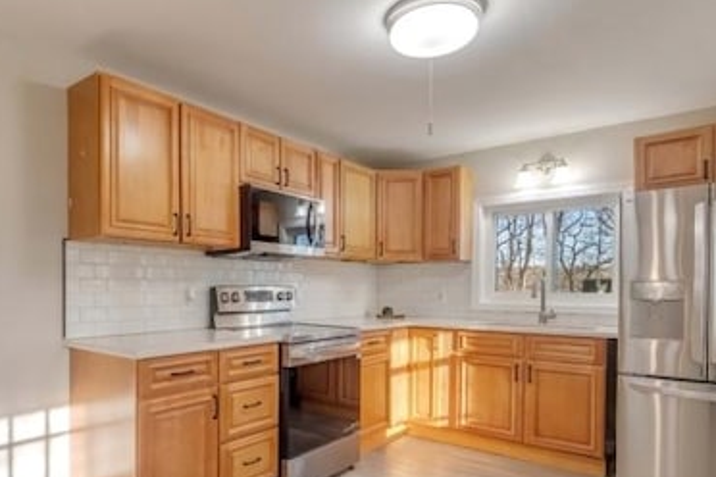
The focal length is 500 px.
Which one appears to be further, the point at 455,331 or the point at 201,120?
the point at 455,331

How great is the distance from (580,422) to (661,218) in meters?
1.37

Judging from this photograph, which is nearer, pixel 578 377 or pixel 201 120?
pixel 201 120

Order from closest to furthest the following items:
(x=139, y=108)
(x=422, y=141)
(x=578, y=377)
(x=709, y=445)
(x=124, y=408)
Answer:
1. (x=124, y=408)
2. (x=139, y=108)
3. (x=709, y=445)
4. (x=578, y=377)
5. (x=422, y=141)

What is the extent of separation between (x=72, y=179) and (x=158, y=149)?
0.48 metres

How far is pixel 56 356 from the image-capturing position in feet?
7.60

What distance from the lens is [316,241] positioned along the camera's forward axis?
363 cm

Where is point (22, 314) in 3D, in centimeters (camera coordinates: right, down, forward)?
(-165, 36, 218)

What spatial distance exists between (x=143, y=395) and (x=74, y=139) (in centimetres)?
139

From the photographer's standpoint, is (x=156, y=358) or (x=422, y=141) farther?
(x=422, y=141)

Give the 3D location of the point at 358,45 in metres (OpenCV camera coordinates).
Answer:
(-0.03, -0.96, 2.73)

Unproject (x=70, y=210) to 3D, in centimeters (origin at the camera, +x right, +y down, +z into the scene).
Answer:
(-152, -15, 245)

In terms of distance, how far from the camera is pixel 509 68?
10.3 feet

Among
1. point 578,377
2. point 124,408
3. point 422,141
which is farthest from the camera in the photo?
point 422,141

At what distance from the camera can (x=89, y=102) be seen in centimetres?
240

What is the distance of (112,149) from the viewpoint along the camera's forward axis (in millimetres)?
2366

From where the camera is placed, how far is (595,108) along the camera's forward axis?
3892 mm

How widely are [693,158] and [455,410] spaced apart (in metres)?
2.19

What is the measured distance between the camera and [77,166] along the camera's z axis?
2.44m

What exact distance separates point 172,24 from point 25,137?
91 centimetres

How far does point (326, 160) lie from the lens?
3.94 metres

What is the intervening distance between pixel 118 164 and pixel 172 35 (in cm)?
69

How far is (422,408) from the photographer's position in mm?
4069
